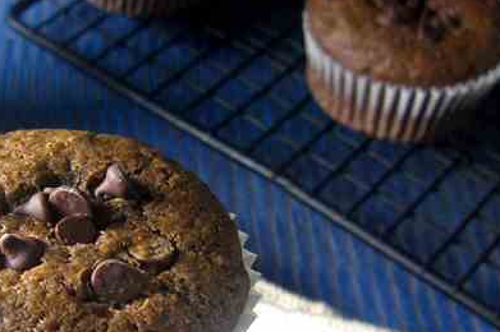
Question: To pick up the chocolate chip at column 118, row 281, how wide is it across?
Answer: 1.0 centimeters

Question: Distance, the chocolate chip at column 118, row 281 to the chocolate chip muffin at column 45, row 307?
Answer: 1.4 centimeters

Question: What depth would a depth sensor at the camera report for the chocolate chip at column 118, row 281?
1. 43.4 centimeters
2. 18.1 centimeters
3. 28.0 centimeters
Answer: 3

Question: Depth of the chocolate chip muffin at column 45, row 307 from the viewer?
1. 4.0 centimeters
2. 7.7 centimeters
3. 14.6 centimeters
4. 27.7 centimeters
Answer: 4

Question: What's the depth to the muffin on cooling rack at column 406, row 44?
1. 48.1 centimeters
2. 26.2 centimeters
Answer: 1

